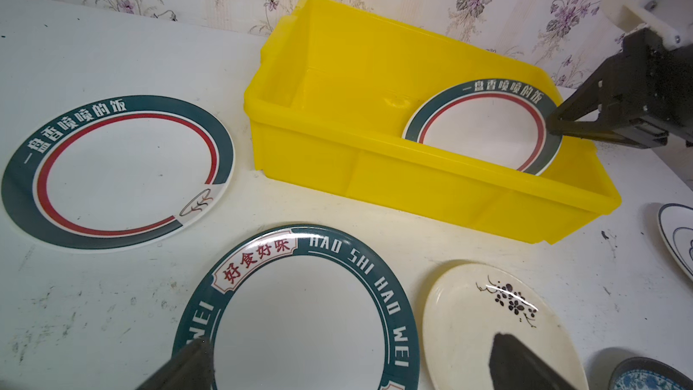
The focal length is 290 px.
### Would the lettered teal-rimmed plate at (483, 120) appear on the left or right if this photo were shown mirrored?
left

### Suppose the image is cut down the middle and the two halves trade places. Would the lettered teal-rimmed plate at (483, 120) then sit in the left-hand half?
yes

